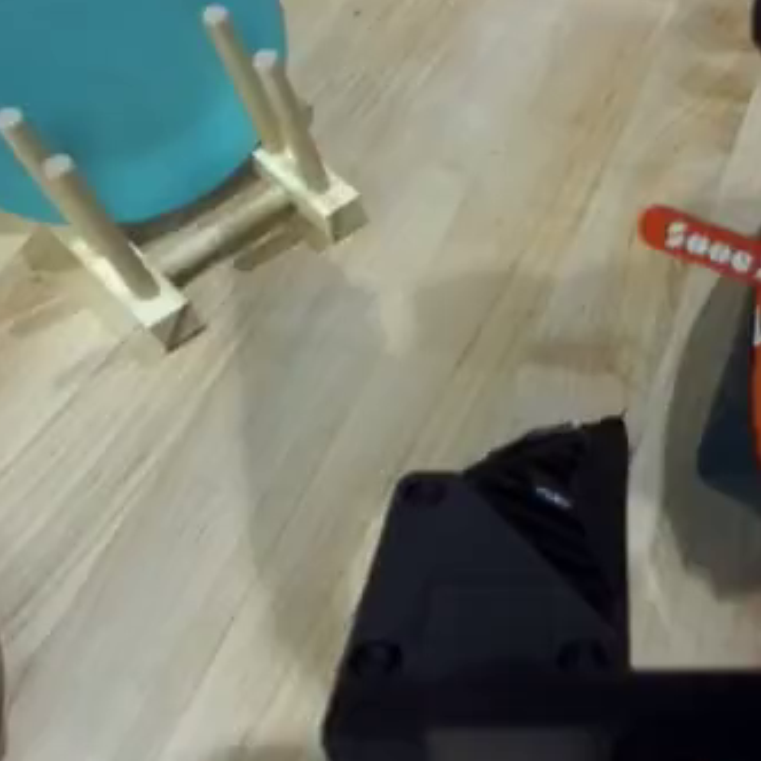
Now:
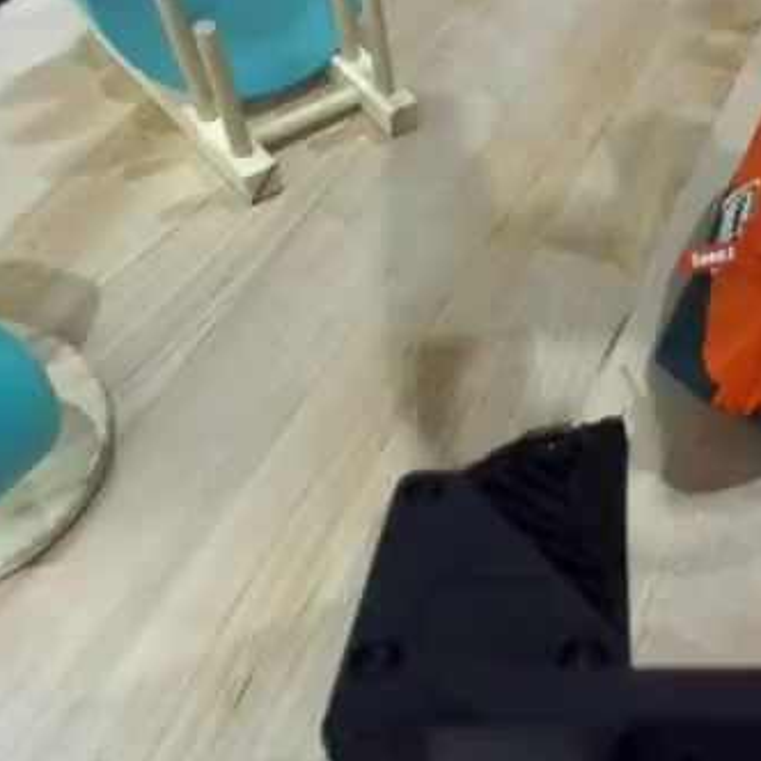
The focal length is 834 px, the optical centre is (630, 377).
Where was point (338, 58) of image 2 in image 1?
[260, 152]
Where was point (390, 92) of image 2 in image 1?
[324, 189]
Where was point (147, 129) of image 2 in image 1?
[41, 267]
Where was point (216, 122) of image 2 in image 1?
[105, 262]
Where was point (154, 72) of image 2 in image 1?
[21, 210]
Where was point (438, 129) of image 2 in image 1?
[391, 222]
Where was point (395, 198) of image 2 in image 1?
[341, 321]
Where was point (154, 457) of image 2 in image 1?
[53, 717]
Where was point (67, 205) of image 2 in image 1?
out of view
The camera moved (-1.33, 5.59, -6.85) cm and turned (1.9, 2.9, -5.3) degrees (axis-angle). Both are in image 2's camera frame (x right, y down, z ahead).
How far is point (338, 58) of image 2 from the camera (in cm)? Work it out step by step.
Same point in image 1: (260, 152)
Lens distortion: small
Corrected for the turn = (260, 152) rotated by (-1.9, -2.9, 5.3) degrees = (234, 141)
Disparity in x = 234 - 338 = -104 px
Pixels from centre = 234 - 630 = -396 px
Depth = (focal length * move right - pixels from centre * move ahead) / disparity = (834 * (-1.33) - (-396) * (-6.85)) / (-104) = (-1109.22 - 2712.6) / (-104) = -3821.82 / (-104) = 36.7 cm
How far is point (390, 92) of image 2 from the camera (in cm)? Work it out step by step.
Same point in image 1: (324, 189)
Lens distortion: small
Corrected for the turn = (324, 189) rotated by (-1.9, -2.9, 5.3) degrees = (296, 185)
Disparity in x = 296 - 390 = -94 px
Pixels from centre = 296 - 630 = -334 px
Depth = (focal length * move right - pixels from centre * move ahead) / disparity = (834 * (-1.33) - (-334) * (-6.85)) / (-94) = (-1109.22 - 2287.9) / (-94) = -3397.12 / (-94) = 36.1 cm
